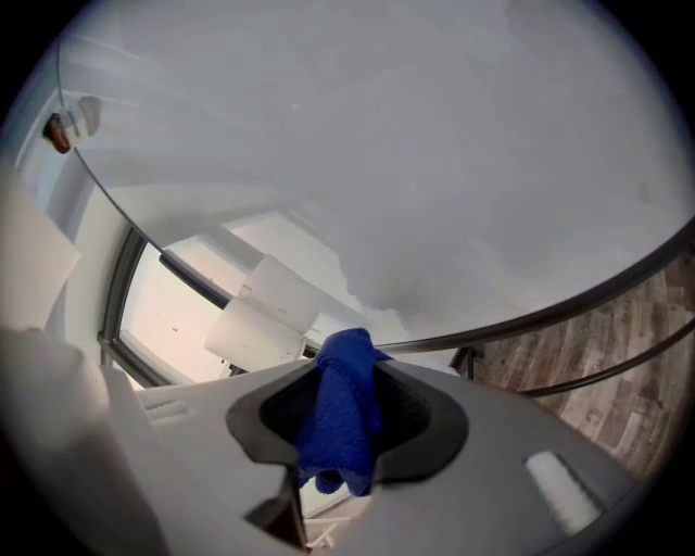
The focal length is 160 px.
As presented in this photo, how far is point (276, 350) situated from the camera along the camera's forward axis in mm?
172

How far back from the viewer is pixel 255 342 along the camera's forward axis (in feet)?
0.549

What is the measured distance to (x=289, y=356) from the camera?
6.82 inches
